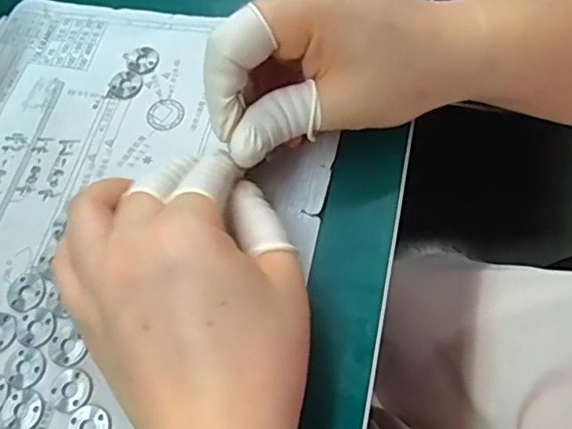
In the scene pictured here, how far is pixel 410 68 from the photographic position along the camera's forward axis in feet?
0.76

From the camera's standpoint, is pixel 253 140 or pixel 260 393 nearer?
pixel 260 393

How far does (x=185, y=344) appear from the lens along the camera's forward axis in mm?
181

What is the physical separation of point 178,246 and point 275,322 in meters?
0.04

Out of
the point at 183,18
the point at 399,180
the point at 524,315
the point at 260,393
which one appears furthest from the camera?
the point at 524,315

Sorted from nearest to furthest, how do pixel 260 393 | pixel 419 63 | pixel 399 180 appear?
1. pixel 260 393
2. pixel 419 63
3. pixel 399 180

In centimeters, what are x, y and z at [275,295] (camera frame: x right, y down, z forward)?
(-0.4, 2.7, 19.7)

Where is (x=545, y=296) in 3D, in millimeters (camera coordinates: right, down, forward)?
(187, 59, 432)

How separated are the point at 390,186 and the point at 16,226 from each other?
17.6 centimetres

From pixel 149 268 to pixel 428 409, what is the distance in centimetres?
34.0

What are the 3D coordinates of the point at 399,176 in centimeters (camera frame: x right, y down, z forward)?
(5.1, -1.7, 26.5)

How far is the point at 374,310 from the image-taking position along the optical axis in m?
0.24

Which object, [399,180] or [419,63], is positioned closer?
[419,63]

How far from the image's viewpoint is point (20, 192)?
278 mm

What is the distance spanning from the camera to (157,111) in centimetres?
29.3

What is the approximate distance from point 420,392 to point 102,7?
0.35 meters

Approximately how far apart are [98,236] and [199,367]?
2.40 inches

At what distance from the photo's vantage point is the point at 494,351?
42.4 cm

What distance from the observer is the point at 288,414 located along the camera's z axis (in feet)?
0.61

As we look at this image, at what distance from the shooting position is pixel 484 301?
1.433ft

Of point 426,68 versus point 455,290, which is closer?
point 426,68

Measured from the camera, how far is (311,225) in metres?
0.26

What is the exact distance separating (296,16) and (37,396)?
0.599ft
